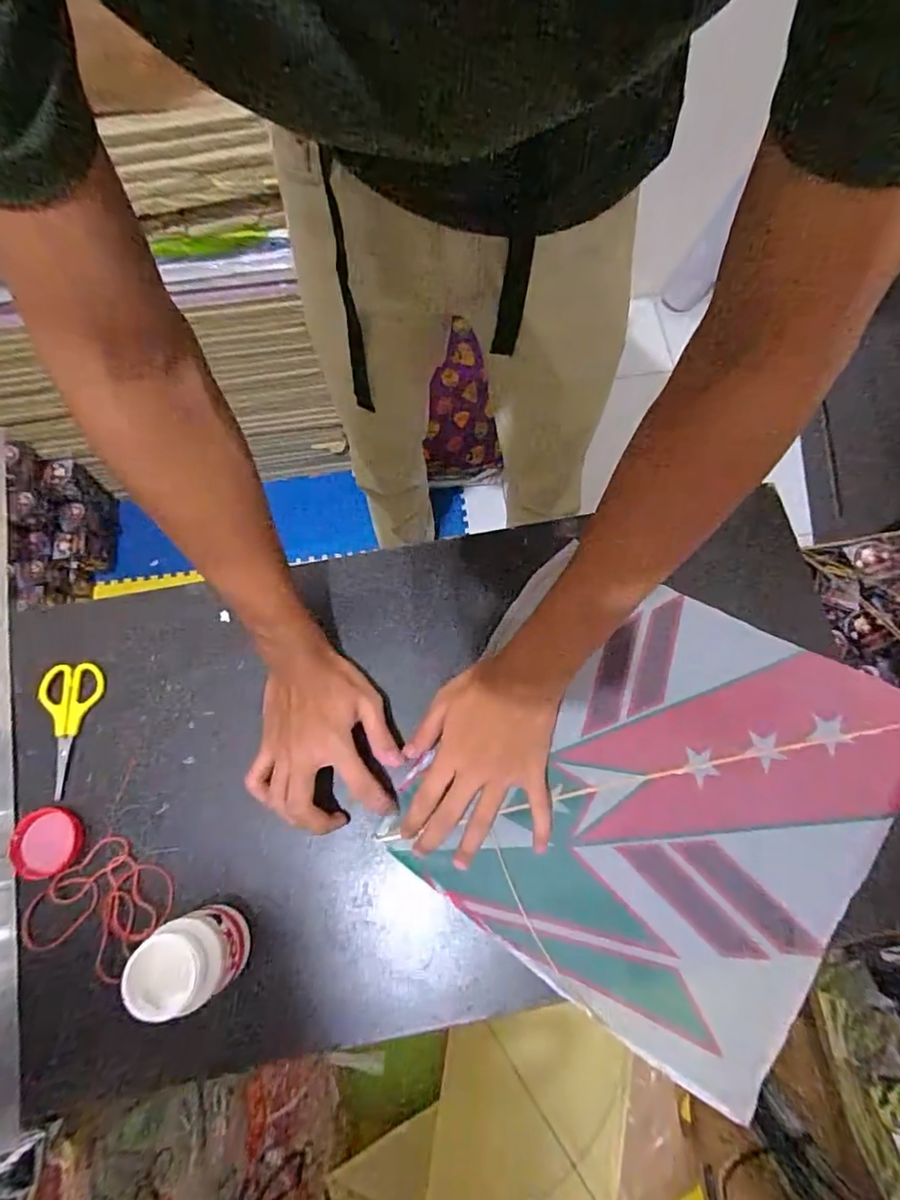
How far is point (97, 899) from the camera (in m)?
0.446
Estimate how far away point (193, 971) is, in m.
0.381
